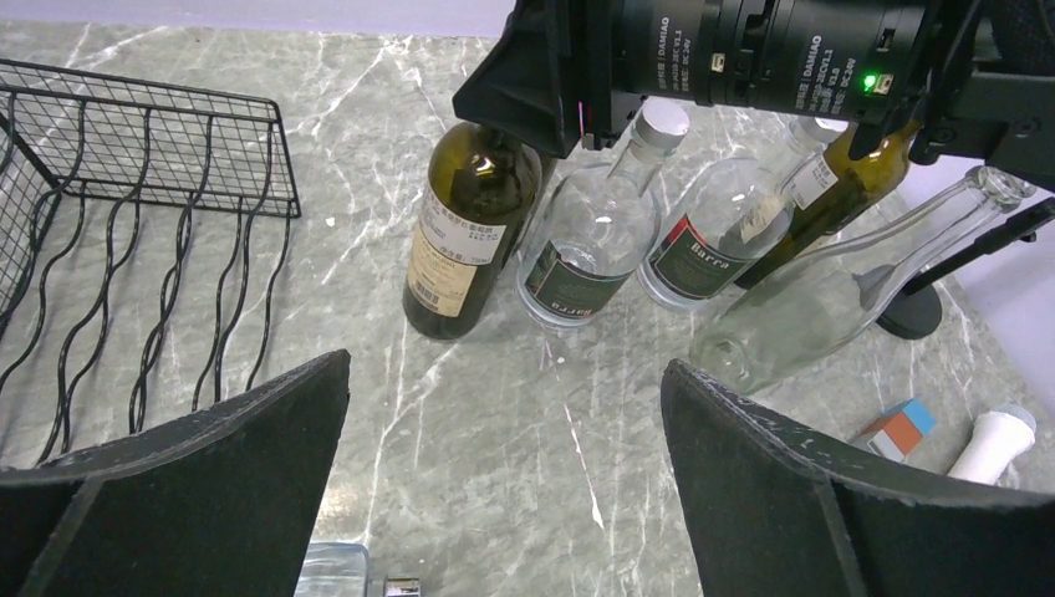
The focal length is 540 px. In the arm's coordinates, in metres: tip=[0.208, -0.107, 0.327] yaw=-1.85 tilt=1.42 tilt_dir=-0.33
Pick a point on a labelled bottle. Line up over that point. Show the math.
Labelled bottle: at (595, 233)
Where the gripper would land: (407, 520)
Offset right in the image ~ 0.108 m
Offset up in the image ~ 0.191 m
Image right, in the arm's axes = (cos(yaw), sin(yaw)) = (cos(-1.85), sin(-1.85)) = (-0.276, -0.961)
Image up, in the arm's axes = (-sin(yaw), cos(yaw)) = (0.961, -0.276)
Move = offset right * image right + offset up * image up = 0.108 * (-0.276, -0.961) + 0.191 * (0.961, -0.276) = (0.154, -0.157) m
Target = tip + move = (0.208, -0.107) + (0.154, -0.157) = (0.362, -0.264) m
Distance to move = sqrt(0.154**2 + (-0.157)**2) = 0.220 m
Already lined up (within 0.02 m)? 0.220 >= 0.02, so no
